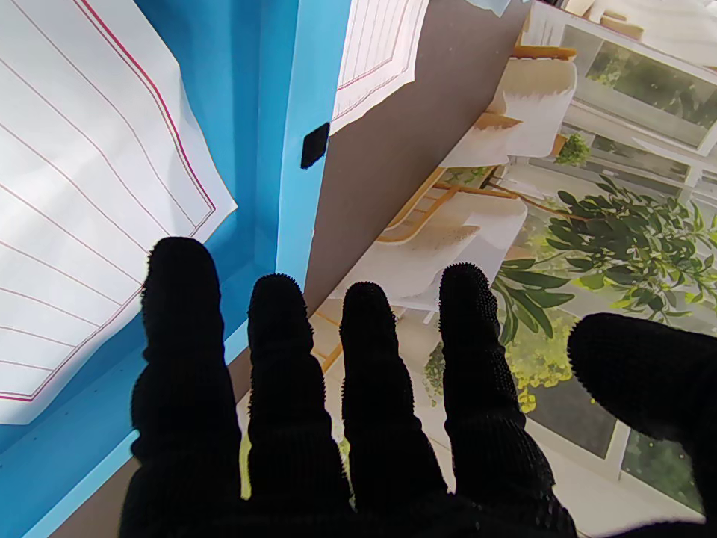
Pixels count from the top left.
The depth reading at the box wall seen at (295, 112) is 8.5 in.
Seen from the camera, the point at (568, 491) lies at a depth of 19.1 in.
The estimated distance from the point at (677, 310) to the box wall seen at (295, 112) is 25.0 in.
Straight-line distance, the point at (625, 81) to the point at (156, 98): 37.6 in.
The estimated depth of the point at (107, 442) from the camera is 9.1 in.
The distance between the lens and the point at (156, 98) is 7.4 in.
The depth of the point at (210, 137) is 9.5 in.
